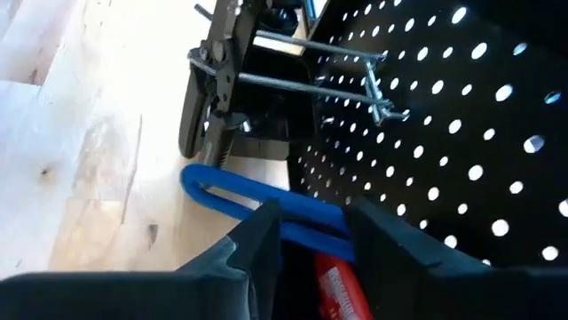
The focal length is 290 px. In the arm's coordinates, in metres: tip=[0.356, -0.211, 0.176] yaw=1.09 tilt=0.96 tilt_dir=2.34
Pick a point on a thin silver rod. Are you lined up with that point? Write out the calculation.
Thin silver rod: pixel (364, 56)
Where the gripper would land if lowered straight down: (312, 212)
Error right in the picture ≈ 0.053 m
Error up in the picture ≈ 0.128 m
Picture right, in the arm's axes = (cos(yaw), sin(yaw)) = (cos(1.09), sin(1.09)) = (0.462, 0.887)
Picture up, in the arm's axes = (-sin(yaw), cos(yaw)) = (-0.887, 0.462)
Move = error right × picture right + error up × picture up = 0.053 × (0.462, 0.887) + 0.128 × (-0.887, 0.462) = (-0.089, 0.106) m
Goal = tip + move = (0.356, -0.211) + (-0.089, 0.106) = (0.267, -0.105) m
Distance to move = √((-0.089)² + 0.106²) = 0.138 m
Lined up (within 0.02 m)? 0.138 ≥ 0.02, so no
